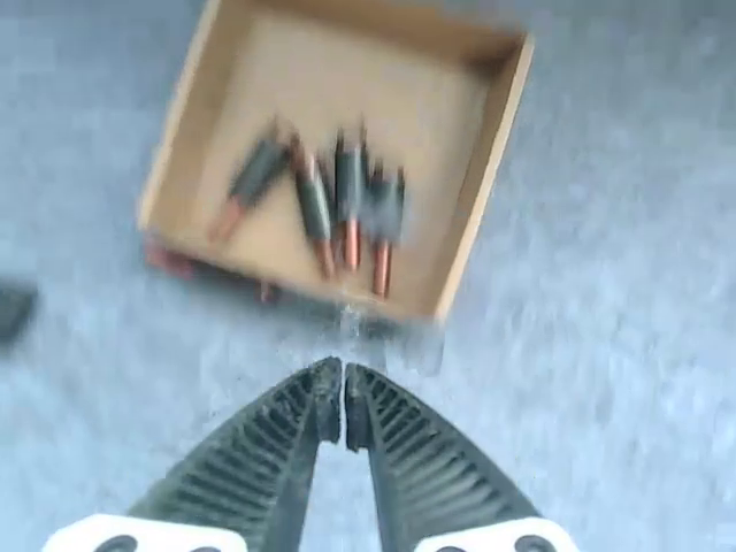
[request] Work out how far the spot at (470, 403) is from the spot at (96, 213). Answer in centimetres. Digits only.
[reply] 22.7
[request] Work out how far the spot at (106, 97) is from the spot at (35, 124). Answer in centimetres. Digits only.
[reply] 4.2
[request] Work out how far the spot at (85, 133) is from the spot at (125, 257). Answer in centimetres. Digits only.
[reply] 7.1
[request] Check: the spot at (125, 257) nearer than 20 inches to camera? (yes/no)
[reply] yes
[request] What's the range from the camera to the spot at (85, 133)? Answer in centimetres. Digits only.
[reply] 28.4
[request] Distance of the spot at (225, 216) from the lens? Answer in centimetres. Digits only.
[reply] 27.5
